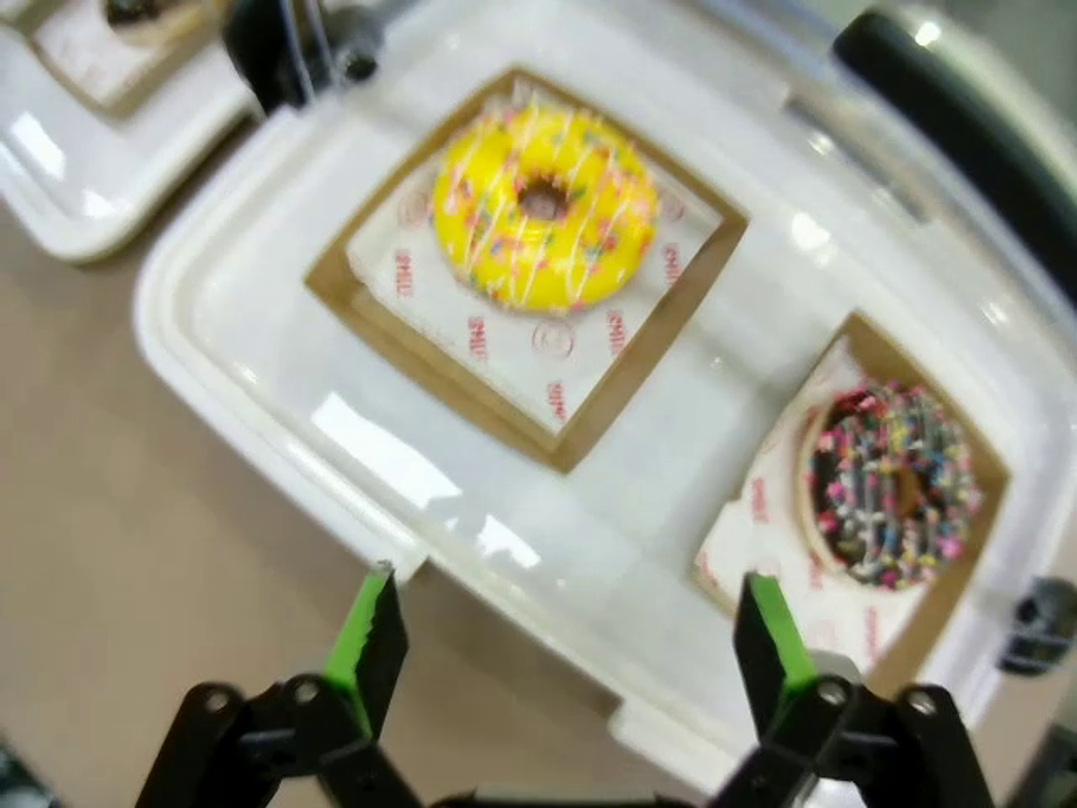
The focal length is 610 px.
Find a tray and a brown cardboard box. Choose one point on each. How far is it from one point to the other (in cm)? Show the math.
Tray: at (581, 554), depth ≈ 24.3 cm
Brown cardboard box: at (416, 357), depth ≈ 23.6 cm
Difference in the image plane ≈ 10.3 cm
Depth difference = 24.3 - 23.6 = 0.7 cm
Straight-line distance = √(difference in the image plane² + depth difference²) = √(10.3² + 0.7²) = 10.3 cm
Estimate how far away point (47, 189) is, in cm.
23.4
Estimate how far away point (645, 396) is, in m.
0.253
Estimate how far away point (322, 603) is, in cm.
23.9
